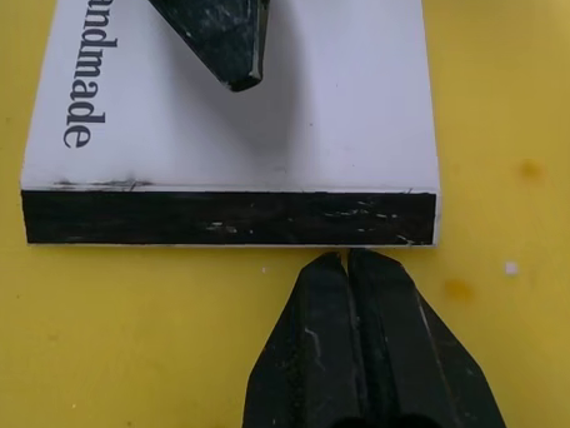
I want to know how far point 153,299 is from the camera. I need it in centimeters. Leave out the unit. 9.5
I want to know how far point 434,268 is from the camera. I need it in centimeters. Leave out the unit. 9.7
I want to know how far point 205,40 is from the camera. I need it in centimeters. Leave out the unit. 8.3
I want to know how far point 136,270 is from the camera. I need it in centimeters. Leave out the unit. 9.7
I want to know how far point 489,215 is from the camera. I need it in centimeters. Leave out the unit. 10.2
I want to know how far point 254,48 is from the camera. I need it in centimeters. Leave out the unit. 8.3
